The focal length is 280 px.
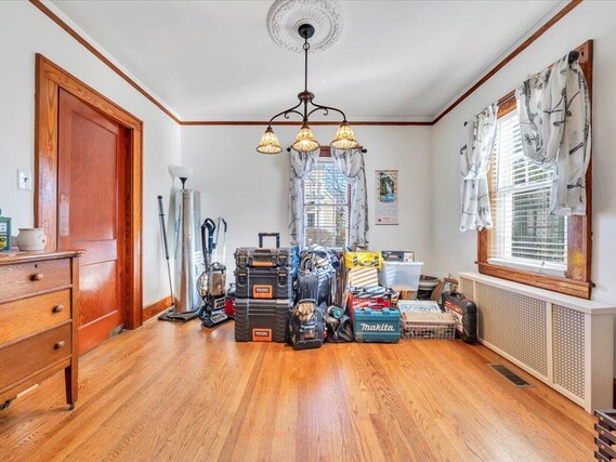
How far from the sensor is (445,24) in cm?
217

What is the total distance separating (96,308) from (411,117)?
438 cm

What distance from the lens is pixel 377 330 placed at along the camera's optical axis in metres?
2.65

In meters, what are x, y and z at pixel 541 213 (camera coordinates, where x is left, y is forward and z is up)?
(-1.87, 2.27, 0.14)

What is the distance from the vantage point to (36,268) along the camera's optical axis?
55.3 inches

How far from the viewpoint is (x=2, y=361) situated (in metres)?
1.27

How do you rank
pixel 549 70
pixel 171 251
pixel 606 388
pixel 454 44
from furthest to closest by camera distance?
pixel 171 251 > pixel 454 44 > pixel 549 70 > pixel 606 388

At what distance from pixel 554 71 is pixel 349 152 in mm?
2303

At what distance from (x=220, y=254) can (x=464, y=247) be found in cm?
316

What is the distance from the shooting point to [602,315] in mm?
1610

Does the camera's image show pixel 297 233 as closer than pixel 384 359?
No

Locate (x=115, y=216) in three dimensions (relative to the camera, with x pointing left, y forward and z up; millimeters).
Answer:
(1941, 2864, 141)

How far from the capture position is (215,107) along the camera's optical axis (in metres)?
3.69

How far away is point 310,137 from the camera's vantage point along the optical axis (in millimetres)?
2133

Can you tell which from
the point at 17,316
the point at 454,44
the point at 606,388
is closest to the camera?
the point at 17,316

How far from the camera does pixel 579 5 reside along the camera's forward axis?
185 cm

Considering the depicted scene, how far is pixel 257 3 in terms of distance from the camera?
6.40 feet

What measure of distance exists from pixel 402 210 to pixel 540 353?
2.43 metres

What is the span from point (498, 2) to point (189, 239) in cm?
361

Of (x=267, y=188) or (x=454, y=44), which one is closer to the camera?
(x=454, y=44)

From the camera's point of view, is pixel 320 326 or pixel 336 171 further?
pixel 336 171

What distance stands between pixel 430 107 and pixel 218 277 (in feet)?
11.3

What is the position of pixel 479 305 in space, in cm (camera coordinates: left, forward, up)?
(-158, 261, -69)
